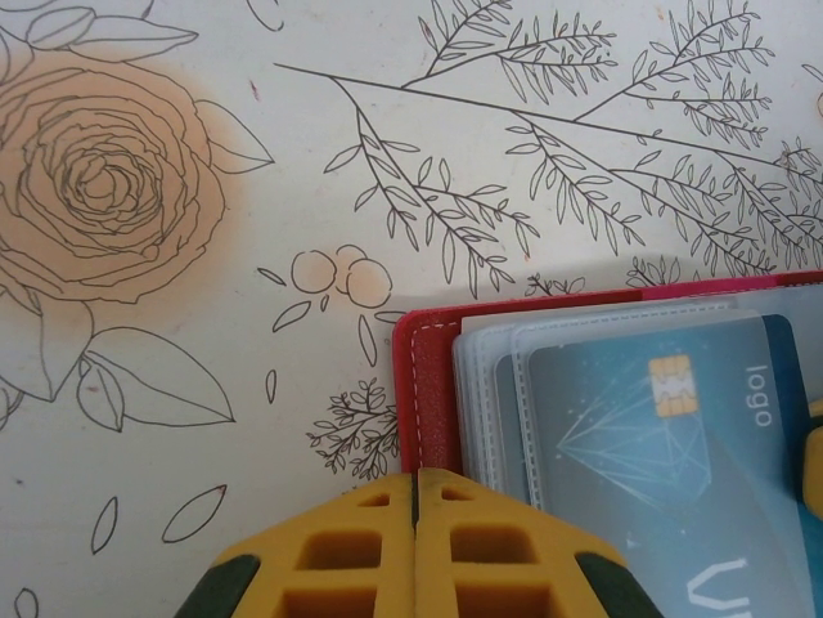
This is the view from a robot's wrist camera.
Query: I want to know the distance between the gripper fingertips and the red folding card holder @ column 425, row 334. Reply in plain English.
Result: Something like 0.030 m.
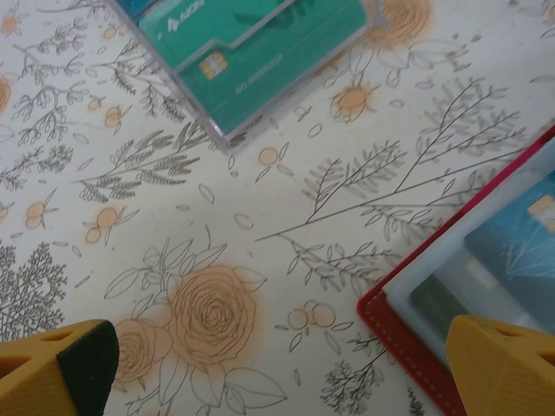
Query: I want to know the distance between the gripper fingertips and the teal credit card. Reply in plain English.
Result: Something like 0.119 m.
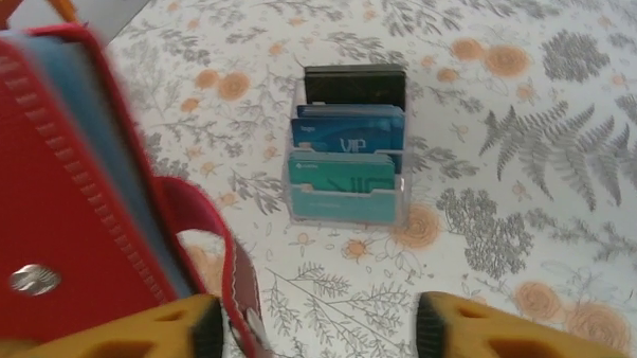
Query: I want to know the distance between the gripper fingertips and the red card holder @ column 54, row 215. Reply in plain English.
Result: Something like 0.060 m.
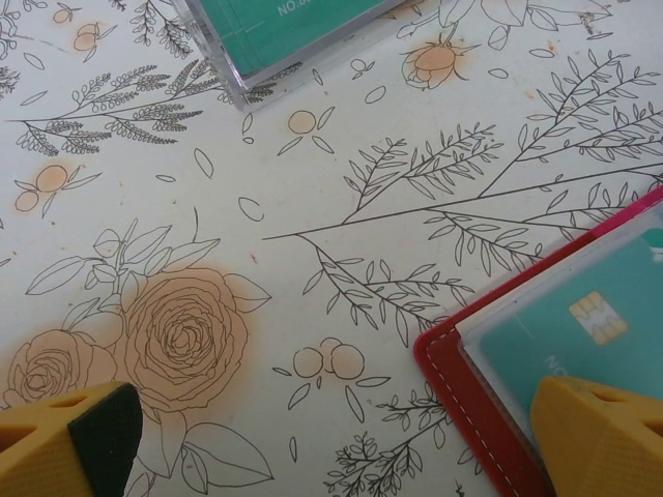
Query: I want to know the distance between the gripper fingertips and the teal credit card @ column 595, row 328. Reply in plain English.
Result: Something like 0.065 m.
